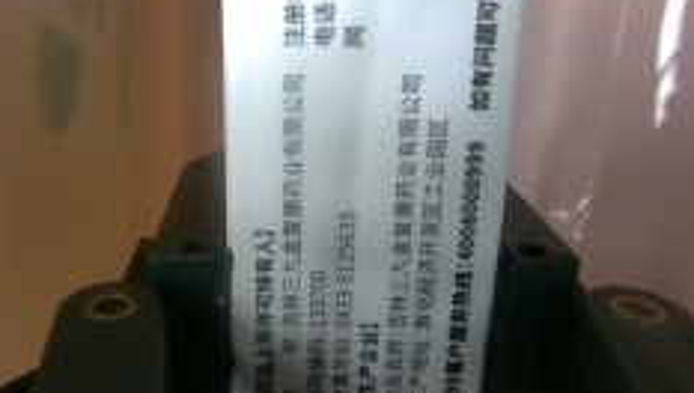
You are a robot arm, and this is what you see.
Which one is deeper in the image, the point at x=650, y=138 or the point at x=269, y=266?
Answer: The point at x=650, y=138
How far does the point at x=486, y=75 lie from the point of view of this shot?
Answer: 0.069 meters
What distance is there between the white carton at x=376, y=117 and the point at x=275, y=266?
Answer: 0.020 meters
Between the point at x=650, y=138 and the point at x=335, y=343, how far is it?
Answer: 0.123 meters
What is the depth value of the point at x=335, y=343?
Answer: 0.078 meters
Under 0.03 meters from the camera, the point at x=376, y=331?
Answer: No
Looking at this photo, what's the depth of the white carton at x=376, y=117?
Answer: 0.069 meters
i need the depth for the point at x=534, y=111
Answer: 0.167 meters
